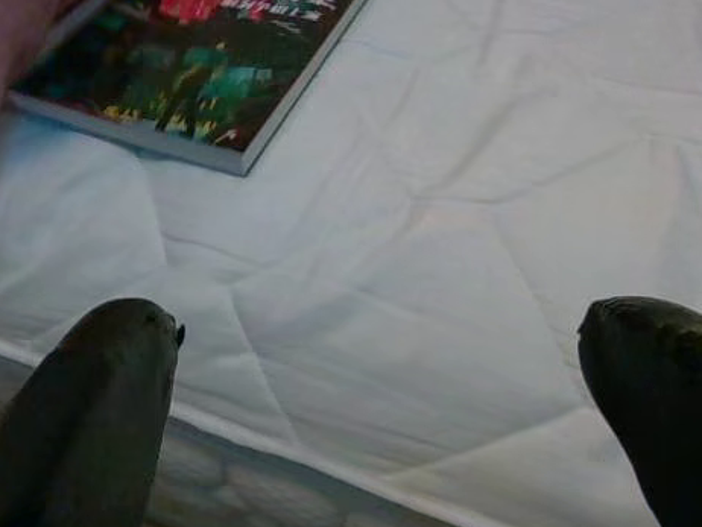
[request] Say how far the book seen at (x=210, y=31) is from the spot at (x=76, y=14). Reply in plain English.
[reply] It's about 3.3 inches.
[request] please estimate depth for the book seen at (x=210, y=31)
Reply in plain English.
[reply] It's 13.4 inches away.
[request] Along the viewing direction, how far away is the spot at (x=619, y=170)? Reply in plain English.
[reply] Looks like 11.0 inches.
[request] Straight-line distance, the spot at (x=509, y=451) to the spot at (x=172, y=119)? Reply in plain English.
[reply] They're about 8.5 inches apart.
